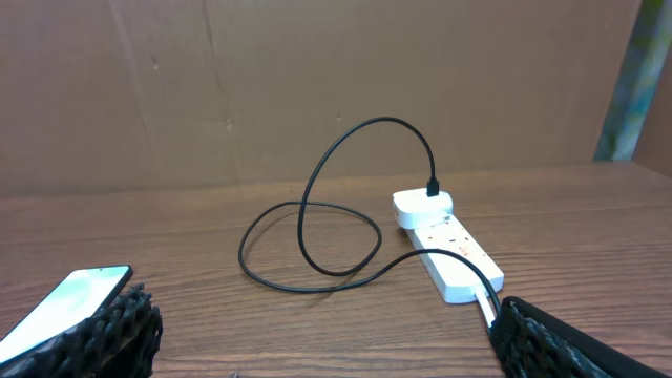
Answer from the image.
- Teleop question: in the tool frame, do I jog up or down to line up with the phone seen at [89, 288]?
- Move down.
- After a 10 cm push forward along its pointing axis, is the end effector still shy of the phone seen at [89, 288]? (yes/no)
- Yes
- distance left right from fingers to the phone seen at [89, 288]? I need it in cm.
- Approximately 27.6 cm to the left.
